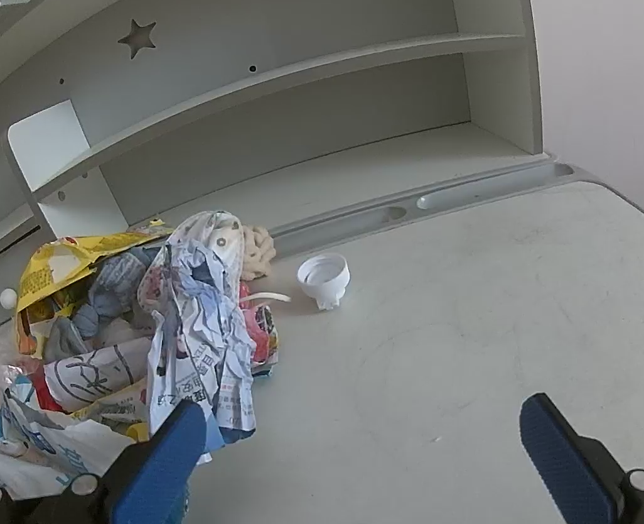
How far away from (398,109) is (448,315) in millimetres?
331

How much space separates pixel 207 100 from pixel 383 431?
287 millimetres

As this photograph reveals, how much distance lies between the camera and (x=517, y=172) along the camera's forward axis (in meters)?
0.32

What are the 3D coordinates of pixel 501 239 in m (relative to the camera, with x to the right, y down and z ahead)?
(0.121, -0.017, 0.243)

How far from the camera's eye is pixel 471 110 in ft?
1.48

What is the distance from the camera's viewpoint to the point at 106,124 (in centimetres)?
41.2

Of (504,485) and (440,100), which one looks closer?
(504,485)

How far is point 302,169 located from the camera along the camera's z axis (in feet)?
1.48

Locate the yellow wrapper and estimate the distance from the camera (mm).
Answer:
(66, 266), 192 mm

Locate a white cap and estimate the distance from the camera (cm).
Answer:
[324,273], 24.5 cm

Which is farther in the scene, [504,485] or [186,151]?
[186,151]

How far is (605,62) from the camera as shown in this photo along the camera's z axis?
1.466 ft

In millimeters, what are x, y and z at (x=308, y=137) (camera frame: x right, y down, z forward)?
(-19, -153, 460)

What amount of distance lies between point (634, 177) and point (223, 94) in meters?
0.75

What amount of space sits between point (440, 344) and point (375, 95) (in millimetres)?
352

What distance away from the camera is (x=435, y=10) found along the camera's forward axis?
38.1 centimetres

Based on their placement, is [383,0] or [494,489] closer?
[494,489]

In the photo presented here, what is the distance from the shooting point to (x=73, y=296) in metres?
0.22

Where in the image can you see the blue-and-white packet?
(41, 443)

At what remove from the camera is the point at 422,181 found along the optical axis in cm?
34.4
